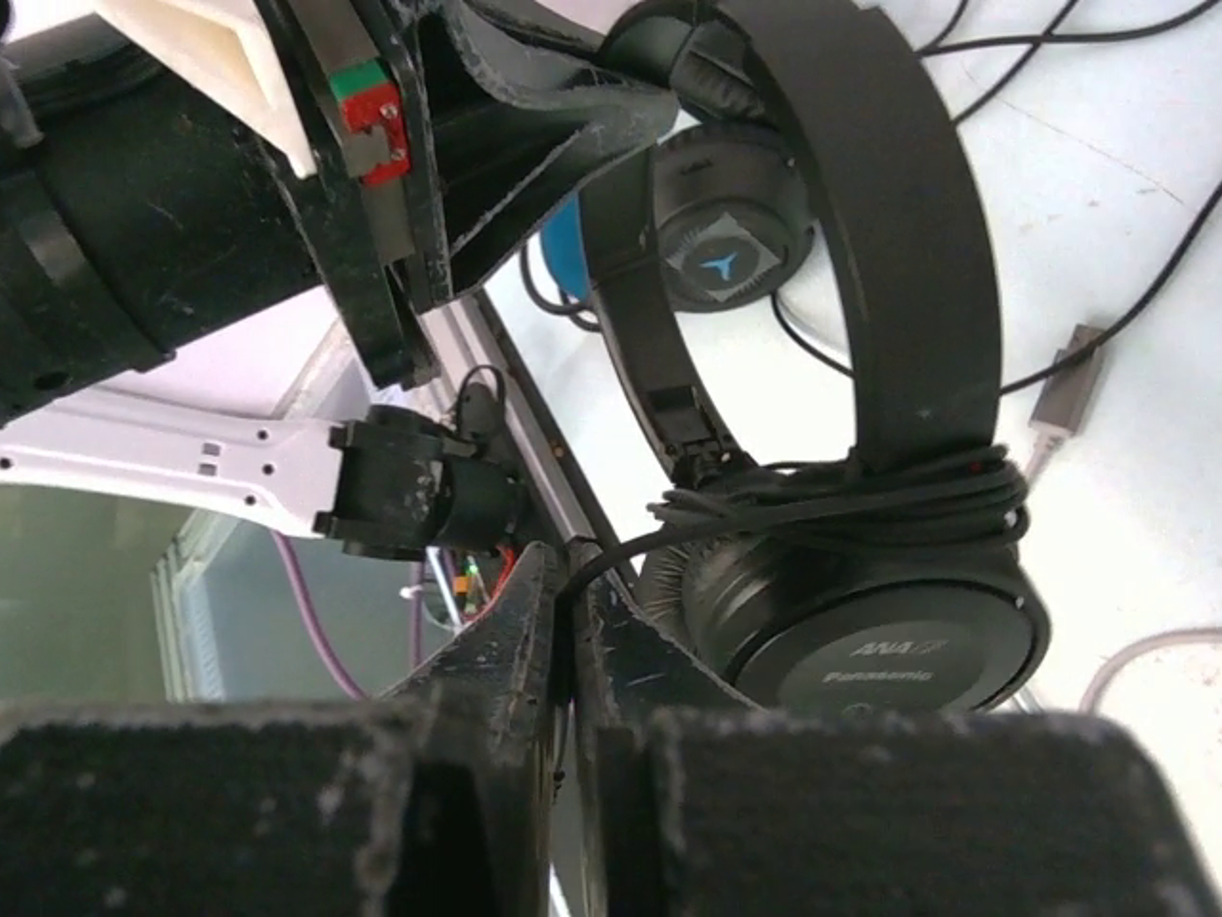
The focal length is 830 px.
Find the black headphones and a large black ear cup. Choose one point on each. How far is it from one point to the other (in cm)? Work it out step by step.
Black headphones: pixel (837, 629), depth ≈ 16.3 cm
Large black ear cup: pixel (730, 190), depth ≈ 38.0 cm
Gap across the image ≈ 16.0 cm
Depth gap = 38.0 - 16.3 = 21.7 cm
Straight-line distance = sqrt(gap across the image^2 + depth gap^2) = sqrt(16.0^2 + 21.7^2) = 27.0 cm
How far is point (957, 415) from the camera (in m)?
0.141
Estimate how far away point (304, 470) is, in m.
0.449
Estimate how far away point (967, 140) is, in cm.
39.2
